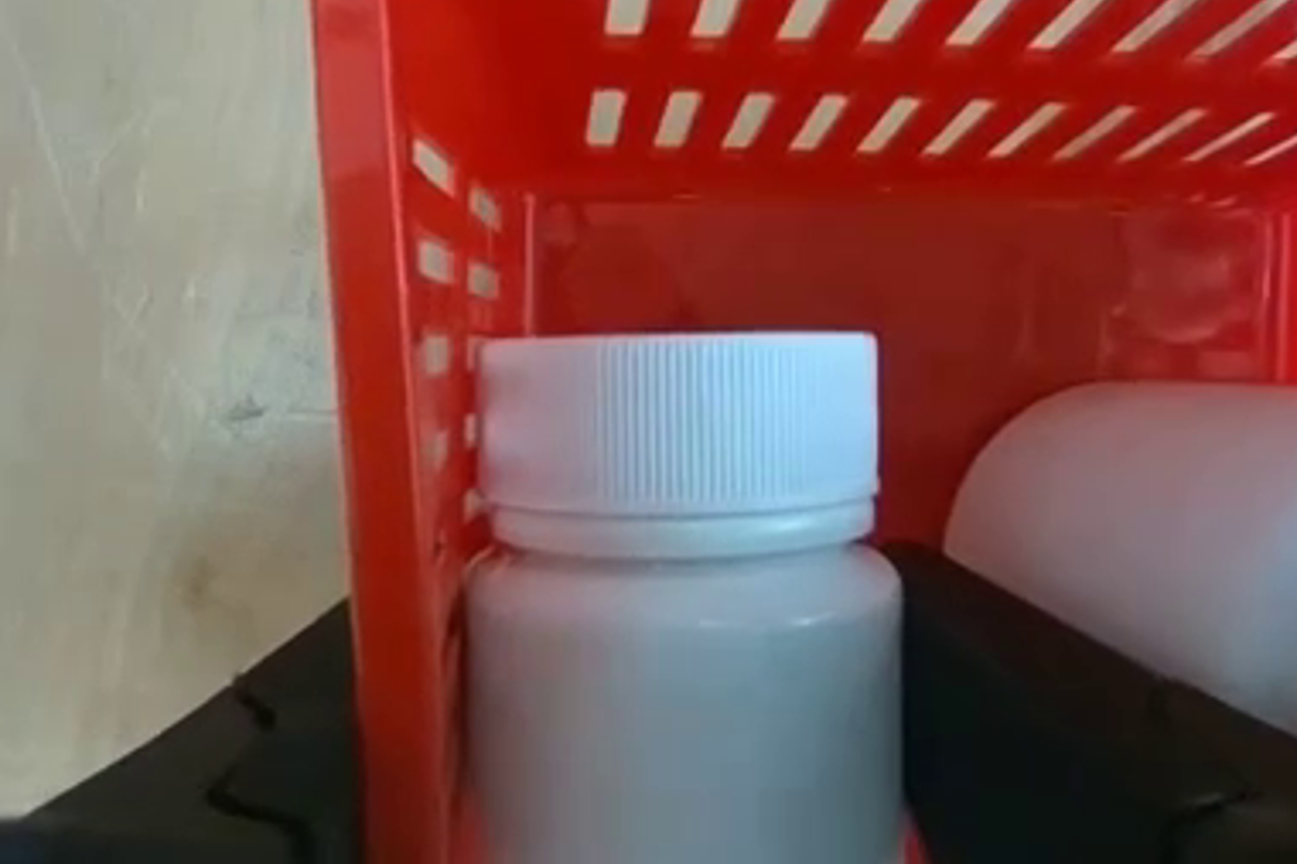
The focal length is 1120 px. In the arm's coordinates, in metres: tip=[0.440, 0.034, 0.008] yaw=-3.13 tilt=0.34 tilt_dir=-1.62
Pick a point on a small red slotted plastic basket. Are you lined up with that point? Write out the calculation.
Small red slotted plastic basket: at (1073, 93)
Spot straight below the gripper: (691, 598)
Error right in the picture ≈ 0.033 m
Error up in the picture ≈ 0.047 m
Picture right, in the arm's axes = (cos(yaw), sin(yaw)) = (cos(-3.13), sin(-3.13)) = (-1.000, -0.012)
Picture up, in the arm's axes = (-sin(yaw), cos(yaw)) = (0.012, -1.000)
Move = error right × picture right + error up × picture up = 0.033 × (-1.000, -0.012) + 0.047 × (0.012, -1.000) = (-0.032, -0.047) m
New position = tip + move = (0.440, 0.034) + (-0.032, -0.047) = (0.408, -0.013) m
Length of the move = √((-0.032)² + (-0.047)²) = 0.057 m
Lined up (within 0.02 m)? 0.057 ≥ 0.02, so no
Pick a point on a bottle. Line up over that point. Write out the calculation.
Bottle: at (684, 602)
Spot straight below the gripper: (691, 598)
Error right in the picture ≈ -0.004 m
Error up in the picture ≈ 0.005 m
Picture right, in the arm's axes = (cos(yaw), sin(yaw)) = (cos(-3.13), sin(-3.13)) = (-1.000, -0.012)
Picture up, in the arm's axes = (-sin(yaw), cos(yaw)) = (0.012, -1.000)
Move = error right × picture right + error up × picture up = -0.004 × (-1.000, -0.012) + 0.005 × (0.012, -1.000) = (0.004, -0.005) m
New position = tip + move = (0.440, 0.034) + (0.004, -0.005) = (0.444, 0.029) m
Length of the move = √(0.004² + (-0.005)²) = 0.006 m
Already lined up (within 0.02 m)? 0.006 < 0.02, so yes
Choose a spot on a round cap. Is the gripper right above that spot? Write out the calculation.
Round cap: at (646, 425)
Spot straight below the gripper: (691, 598)
Error right in the picture ≈ -0.007 m
Error up in the picture ≈ 0.017 m
Picture right, in the arm's axes = (cos(yaw), sin(yaw)) = (cos(-3.13), sin(-3.13)) = (-1.000, -0.012)
Picture up, in the arm's axes = (-sin(yaw), cos(yaw)) = (0.012, -1.000)
Move = error right × picture right + error up × picture up = -0.007 × (-1.000, -0.012) + 0.017 × (0.012, -1.000) = (0.007, -0.017) m
New position = tip + move = (0.440, 0.034) + (0.007, -0.017) = (0.447, 0.017) m
Length of the move = √(0.007² + (-0.017)²) = 0.018 m
Lined up (within 0.02 m)? 0.018 < 0.02, so yes
